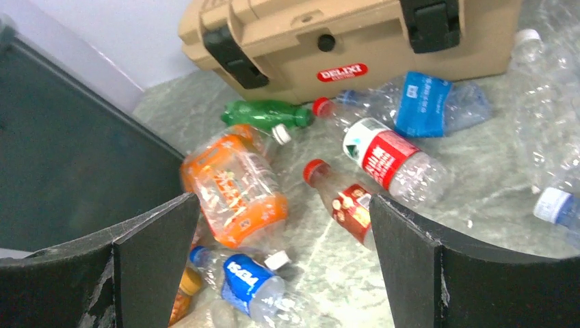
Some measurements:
Seen from the camera, does reaching the red-capped bottle seen at column 345, row 195 from its right put the hand between the yellow cap seen at column 190, row 285 and the red-capped bottle seen at column 345, row 195? Answer: no
Scanning the photo from top to bottom, do you reach the yellow cap seen at column 190, row 285 before the red-capped bottle seen at column 345, row 195? Answer: no
In the camera image, which way should you move to go from the red-capped bottle seen at column 345, row 195 toward the yellow cap seen at column 190, row 285, left or right? Answer: left
